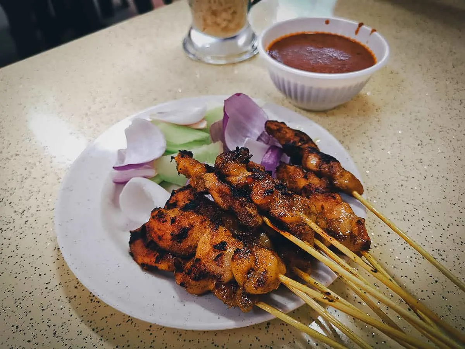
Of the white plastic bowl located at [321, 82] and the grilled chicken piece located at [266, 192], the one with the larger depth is the white plastic bowl.
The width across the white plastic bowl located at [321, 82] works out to 0.116m.
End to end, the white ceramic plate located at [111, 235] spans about 0.214m.
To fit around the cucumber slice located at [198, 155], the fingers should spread 0.027m.
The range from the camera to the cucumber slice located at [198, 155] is 0.388m.
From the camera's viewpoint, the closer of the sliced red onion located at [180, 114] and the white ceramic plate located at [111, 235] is the white ceramic plate.
